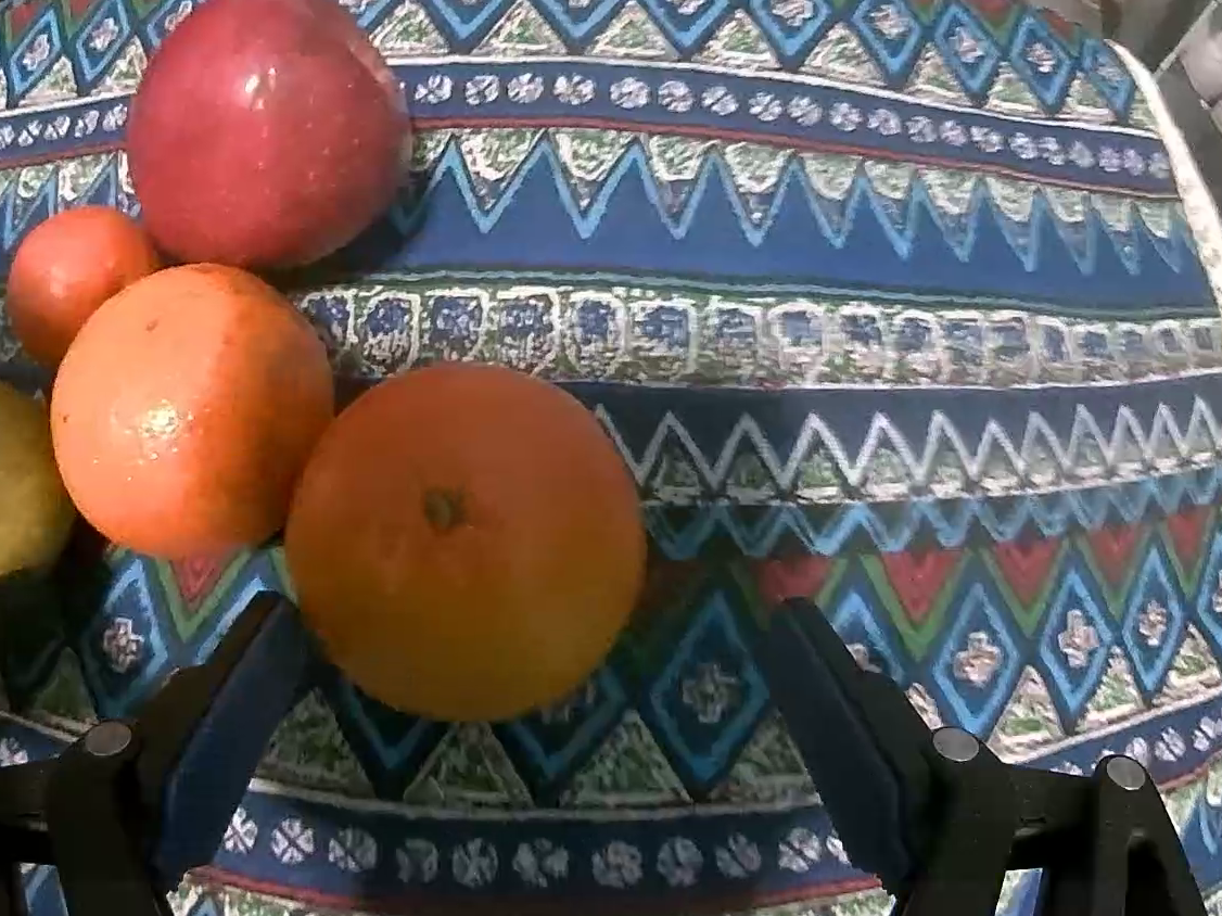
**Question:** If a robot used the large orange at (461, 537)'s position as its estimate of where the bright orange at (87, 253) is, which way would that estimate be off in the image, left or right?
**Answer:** Right.

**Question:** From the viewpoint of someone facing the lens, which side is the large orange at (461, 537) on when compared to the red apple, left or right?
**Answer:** Left.

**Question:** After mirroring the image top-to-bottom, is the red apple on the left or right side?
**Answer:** Left.

